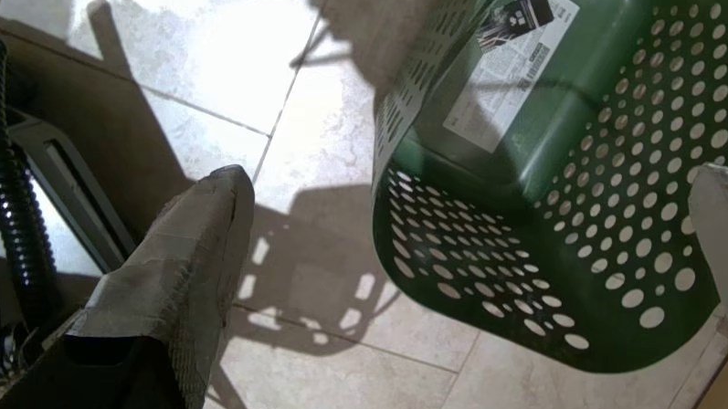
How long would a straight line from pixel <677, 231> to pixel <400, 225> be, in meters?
0.232 m
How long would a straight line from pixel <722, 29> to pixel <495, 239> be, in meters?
0.273 m
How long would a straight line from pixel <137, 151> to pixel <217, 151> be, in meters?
0.082 m
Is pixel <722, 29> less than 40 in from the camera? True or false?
true
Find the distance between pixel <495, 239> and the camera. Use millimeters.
570 mm
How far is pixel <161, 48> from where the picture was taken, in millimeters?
623 mm
